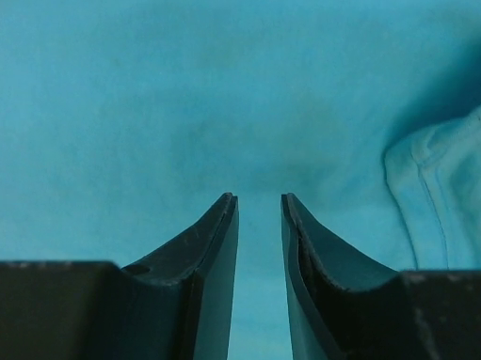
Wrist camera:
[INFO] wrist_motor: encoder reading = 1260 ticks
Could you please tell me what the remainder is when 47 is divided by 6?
The remainder is 5, since 6 times 7 is 42.
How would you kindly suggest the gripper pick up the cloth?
Pinch the raised fold on the right gently and lift slowly so that the fabric doesn't snag.
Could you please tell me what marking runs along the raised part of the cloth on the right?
A seam line
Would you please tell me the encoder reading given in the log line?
1260 ticks
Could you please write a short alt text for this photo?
Dark gripper fingers reach over a spread of teal fabric with a folded part at the right.
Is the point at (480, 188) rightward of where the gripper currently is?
yes
